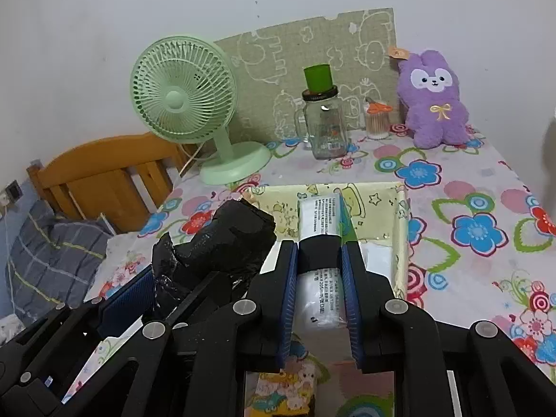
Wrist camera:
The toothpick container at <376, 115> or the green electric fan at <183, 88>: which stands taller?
the green electric fan

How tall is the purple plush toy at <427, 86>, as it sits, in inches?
about 6.1in

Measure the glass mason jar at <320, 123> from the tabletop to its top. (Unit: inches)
about 4.9in

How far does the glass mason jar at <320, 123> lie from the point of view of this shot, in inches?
about 22.2in

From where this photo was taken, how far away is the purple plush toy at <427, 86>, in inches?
about 21.6in

